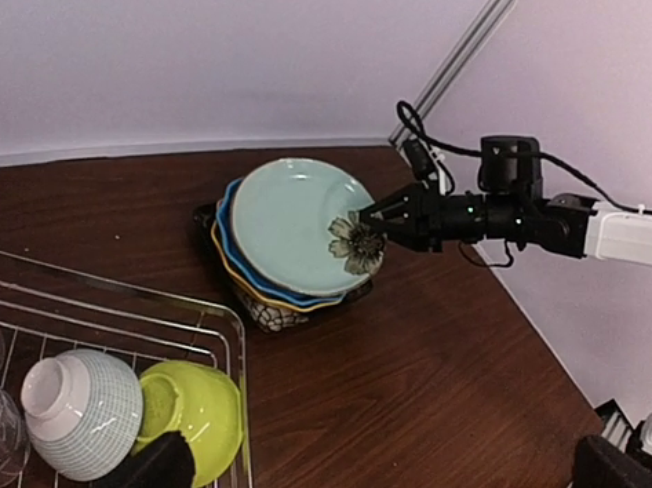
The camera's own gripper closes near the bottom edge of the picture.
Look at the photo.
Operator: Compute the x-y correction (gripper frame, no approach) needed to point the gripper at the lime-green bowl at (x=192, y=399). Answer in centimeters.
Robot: Move 14.1 cm to the left and 15.9 cm down.
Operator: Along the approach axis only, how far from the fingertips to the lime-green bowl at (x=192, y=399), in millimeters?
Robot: The lime-green bowl at (x=192, y=399): 167 mm.
